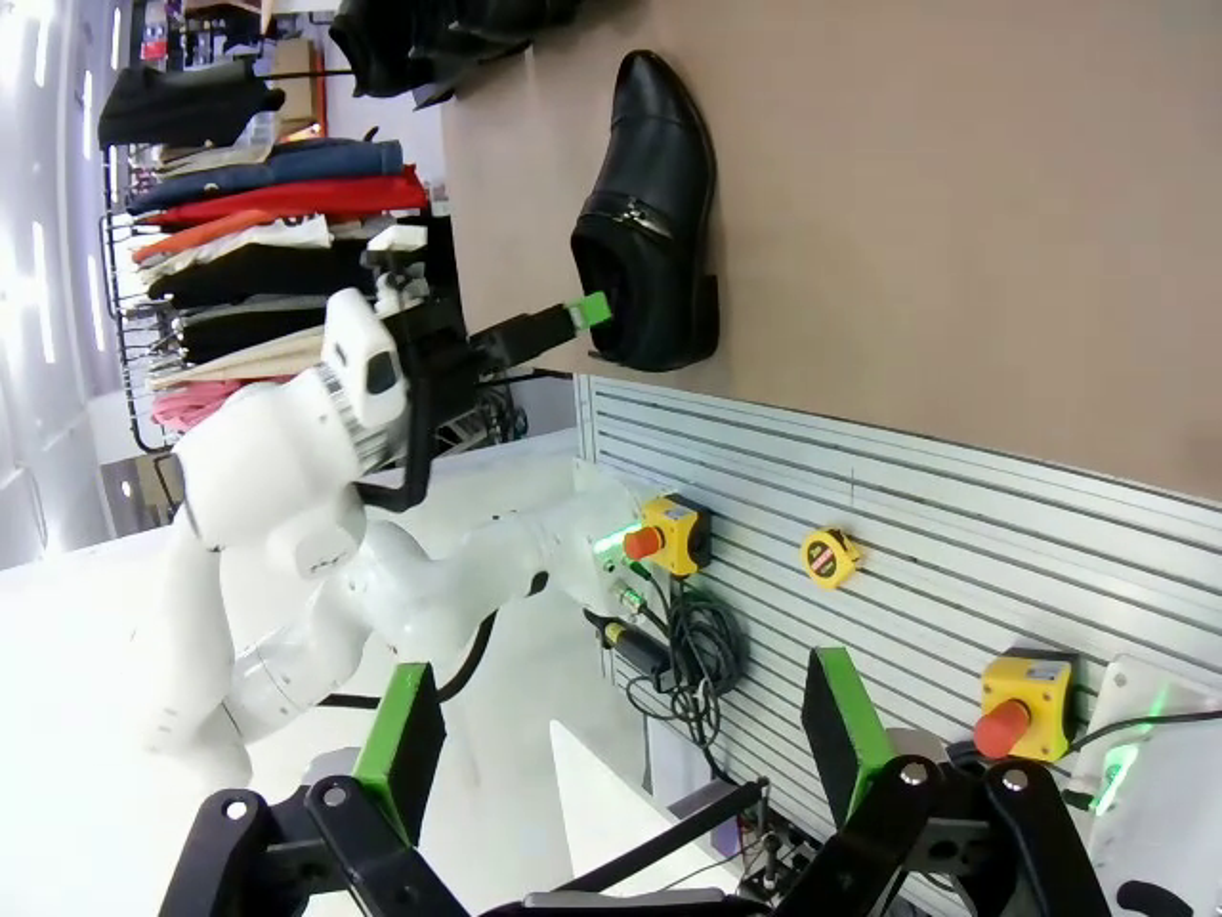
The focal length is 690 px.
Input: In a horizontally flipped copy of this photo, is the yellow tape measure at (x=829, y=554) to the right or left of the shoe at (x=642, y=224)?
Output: left
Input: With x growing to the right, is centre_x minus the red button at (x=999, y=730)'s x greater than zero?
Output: no
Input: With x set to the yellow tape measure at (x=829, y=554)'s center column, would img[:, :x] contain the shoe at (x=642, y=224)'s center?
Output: yes
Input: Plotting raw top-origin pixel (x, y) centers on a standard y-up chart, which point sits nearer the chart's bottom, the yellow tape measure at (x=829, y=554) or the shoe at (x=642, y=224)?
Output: the shoe
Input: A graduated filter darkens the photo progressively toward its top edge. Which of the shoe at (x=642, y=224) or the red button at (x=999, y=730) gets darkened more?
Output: the shoe
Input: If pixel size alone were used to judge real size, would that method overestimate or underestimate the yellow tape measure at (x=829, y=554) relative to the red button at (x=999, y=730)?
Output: underestimate
